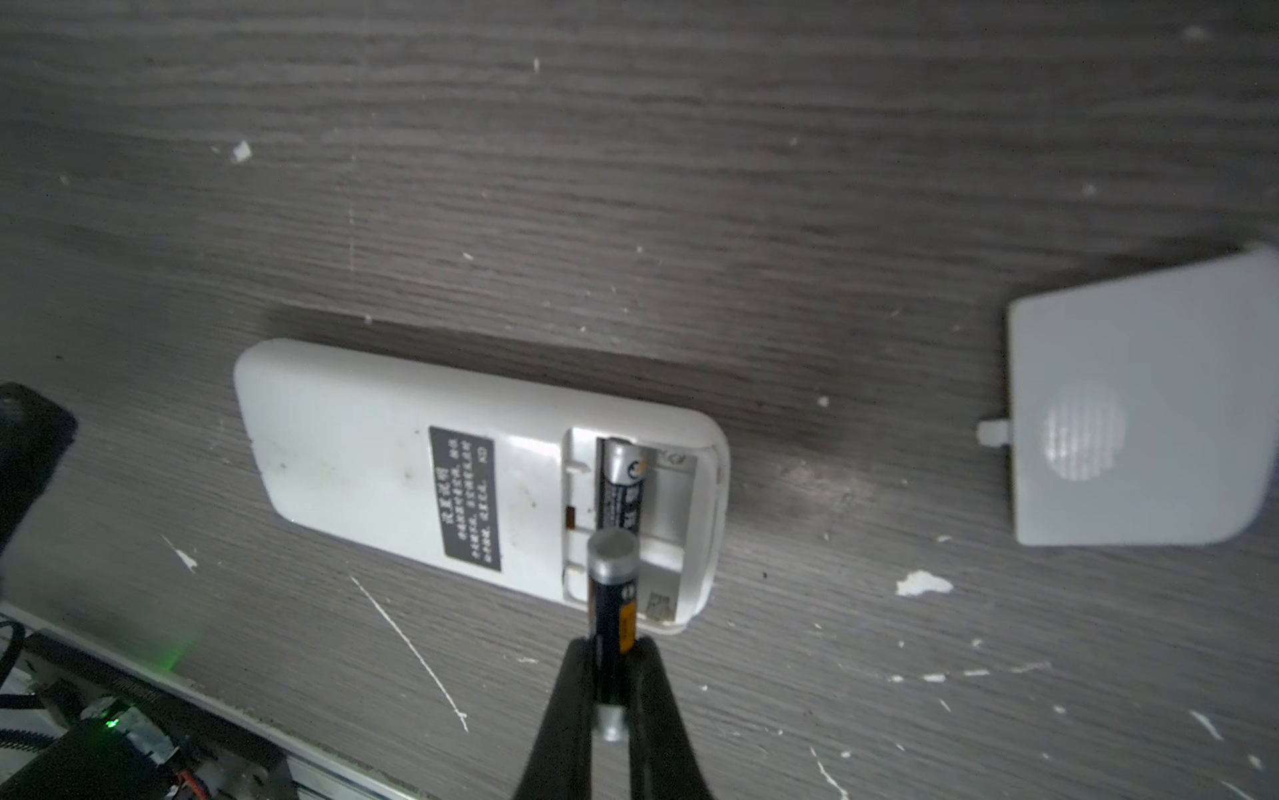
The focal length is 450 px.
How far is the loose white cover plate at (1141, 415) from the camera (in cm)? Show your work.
True size ~ 4.8 cm
Edge pixels: (1127, 275), (1127, 546)
Size in pixels = 546 - 275 = 271 px
Distance = focal length * true size / size in pixels = 450 * 4.8 / 271 = 8.0 cm
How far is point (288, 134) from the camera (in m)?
0.107
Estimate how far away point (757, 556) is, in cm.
11.4
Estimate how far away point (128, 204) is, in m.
0.129
